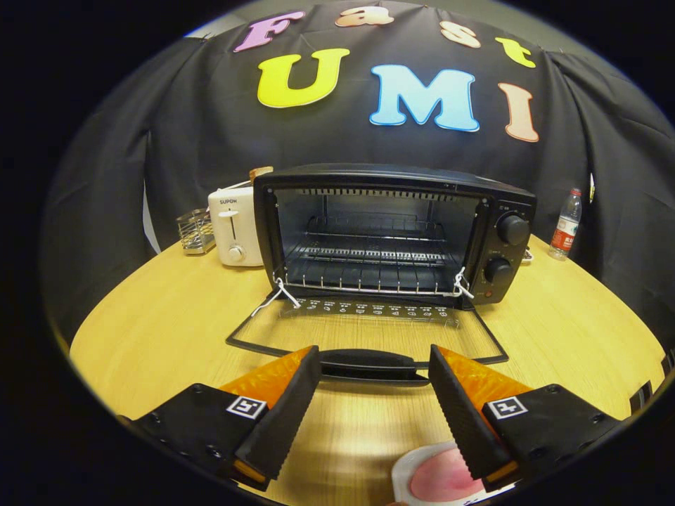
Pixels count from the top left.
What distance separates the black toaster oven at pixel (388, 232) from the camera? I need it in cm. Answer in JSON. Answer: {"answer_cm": 44.8}
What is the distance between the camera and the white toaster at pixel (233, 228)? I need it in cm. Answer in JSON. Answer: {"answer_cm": 36.5}
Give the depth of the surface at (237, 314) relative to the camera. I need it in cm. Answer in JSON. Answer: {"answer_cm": 29.2}
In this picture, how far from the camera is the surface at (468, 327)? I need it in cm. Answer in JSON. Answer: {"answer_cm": 24.3}
